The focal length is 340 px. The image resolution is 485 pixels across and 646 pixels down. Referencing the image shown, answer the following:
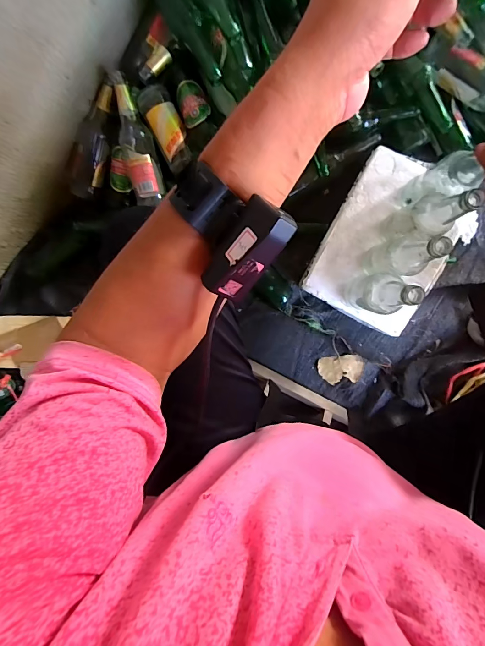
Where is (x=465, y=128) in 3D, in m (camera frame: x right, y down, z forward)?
(0.466, -0.407, 0.711)

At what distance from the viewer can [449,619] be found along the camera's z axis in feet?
0.670

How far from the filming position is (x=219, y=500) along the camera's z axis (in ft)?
0.741

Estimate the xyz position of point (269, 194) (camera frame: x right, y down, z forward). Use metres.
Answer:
(0.019, -0.090, 0.237)

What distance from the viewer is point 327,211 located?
816 millimetres

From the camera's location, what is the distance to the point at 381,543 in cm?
25.0

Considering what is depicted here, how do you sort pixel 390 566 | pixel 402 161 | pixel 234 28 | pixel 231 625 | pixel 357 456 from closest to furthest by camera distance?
pixel 231 625, pixel 390 566, pixel 357 456, pixel 234 28, pixel 402 161

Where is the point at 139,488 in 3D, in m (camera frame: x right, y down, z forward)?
(-0.069, 0.111, 0.227)

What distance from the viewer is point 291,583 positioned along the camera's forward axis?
0.213 m

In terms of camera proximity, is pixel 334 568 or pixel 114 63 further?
pixel 114 63

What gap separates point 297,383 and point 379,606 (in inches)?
24.48

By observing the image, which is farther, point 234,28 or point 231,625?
point 234,28

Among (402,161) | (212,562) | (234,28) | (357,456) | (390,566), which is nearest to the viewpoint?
(212,562)

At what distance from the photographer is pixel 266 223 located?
205 millimetres

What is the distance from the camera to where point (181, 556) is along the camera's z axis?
184 millimetres

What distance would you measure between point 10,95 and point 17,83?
23 mm

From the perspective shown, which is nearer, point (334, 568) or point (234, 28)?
point (334, 568)

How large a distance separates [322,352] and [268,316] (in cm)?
15.2

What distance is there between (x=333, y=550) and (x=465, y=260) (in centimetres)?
77.3

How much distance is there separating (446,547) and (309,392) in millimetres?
579

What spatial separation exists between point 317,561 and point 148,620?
0.406 feet

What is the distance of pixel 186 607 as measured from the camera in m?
0.179

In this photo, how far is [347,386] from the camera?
32.67 inches
